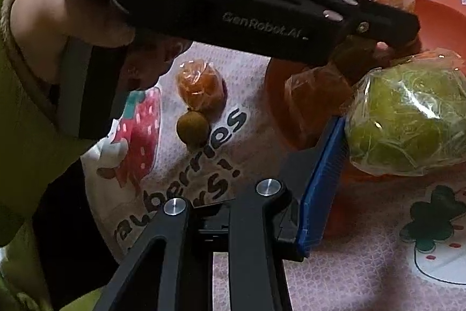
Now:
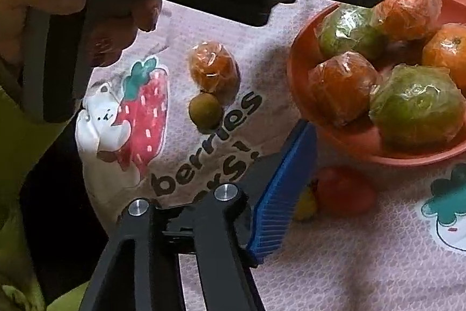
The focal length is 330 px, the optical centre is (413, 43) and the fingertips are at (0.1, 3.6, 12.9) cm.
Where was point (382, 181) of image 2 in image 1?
[359, 202]
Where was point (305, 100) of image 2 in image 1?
[277, 116]
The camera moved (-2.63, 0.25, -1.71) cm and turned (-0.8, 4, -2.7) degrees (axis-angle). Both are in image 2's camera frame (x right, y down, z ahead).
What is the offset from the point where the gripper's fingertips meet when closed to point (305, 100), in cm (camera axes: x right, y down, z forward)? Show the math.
Match in image 1: (277, 116)
Lens distortion: significant, but it mostly cancels in the depth
Without the rotation = (277, 116) rotated by (0.8, -4, 2.7) degrees = (246, 106)
Parallax in x = 246 - 305 = -59 px
Pixels from centre = 246 - 413 = -167 px
Depth = (focal length * move right - pixels from centre * move ahead) / parallax = (330 * (-2.63) - (-167) * (-1.71)) / (-59) = (-867.9 - 285.57) / (-59) = -1153.47 / (-59) = 19.6 cm
Right of the camera ~ -6.7 cm
Down from the camera ~ 3.5 cm
Offset = (right, down, depth) - fingertips = (-6.7, 3.5, 19.6) - (0.1, 3.6, 12.9) = (-6.8, -0.1, 6.7) cm
Would the fingertips close on that exact spot? no
